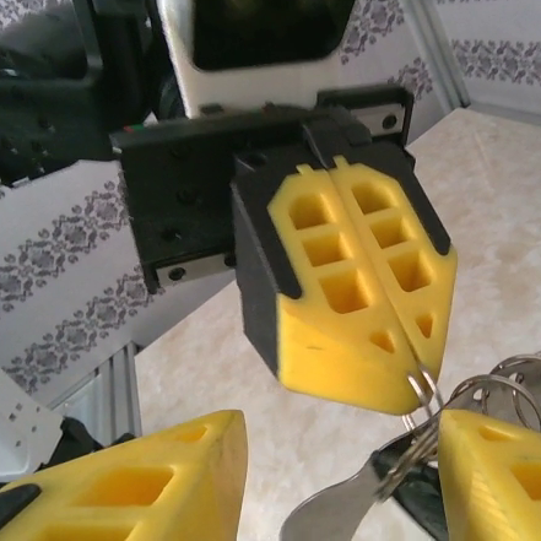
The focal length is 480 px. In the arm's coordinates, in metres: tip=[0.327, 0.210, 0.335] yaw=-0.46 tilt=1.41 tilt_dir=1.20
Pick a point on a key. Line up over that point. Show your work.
Key: pixel (358, 507)
Where the gripper would land: below the picture
Gap right in the picture ≈ -0.015 m
Gap up in the picture ≈ 0.005 m
Picture right, in the arm's axes = (cos(yaw), sin(yaw)) = (cos(-0.46), sin(-0.46)) = (0.896, -0.444)
Picture up, in the arm's axes = (-sin(yaw), cos(yaw)) = (0.444, 0.896)
Move = gap right × picture right + gap up × picture up = -0.015 × (0.896, -0.444) + 0.005 × (0.444, 0.896) = (-0.011, 0.011) m
Goal = tip + move = (0.327, 0.210) + (-0.011, 0.011) = (0.316, 0.221) m
Length of the move = √((-0.011)² + 0.011²) = 0.016 m
Already lined up (within 0.02 m)? 0.016 < 0.02, so yes
